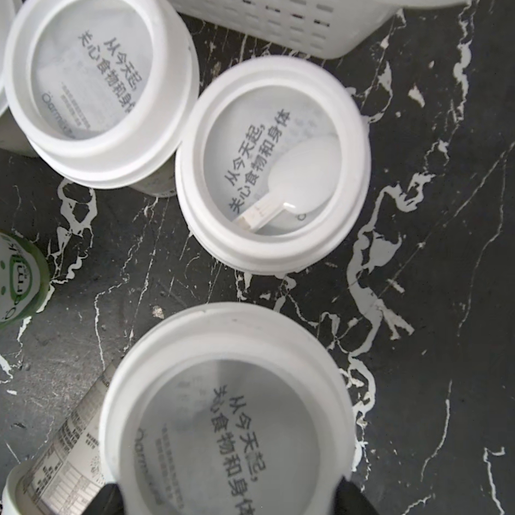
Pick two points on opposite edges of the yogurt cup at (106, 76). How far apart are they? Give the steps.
Actual span: about 7.6 cm
Edges: (5, 52), (196, 98)
Apparent span = sqrt((196 - 5)^2 + (98 - 52)^2) = 196 px
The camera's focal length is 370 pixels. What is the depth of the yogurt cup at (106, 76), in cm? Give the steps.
Depth = focal length * actual span / apparent span = 370 * 7.6 / 196 = 14.3 cm
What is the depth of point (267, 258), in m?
0.134
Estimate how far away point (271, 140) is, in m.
0.133
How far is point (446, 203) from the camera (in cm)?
19.8
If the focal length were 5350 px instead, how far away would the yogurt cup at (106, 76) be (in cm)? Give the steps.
Depth = focal length * actual span / apparent span = 5350 * 7.6 / 196 = 207.4 cm
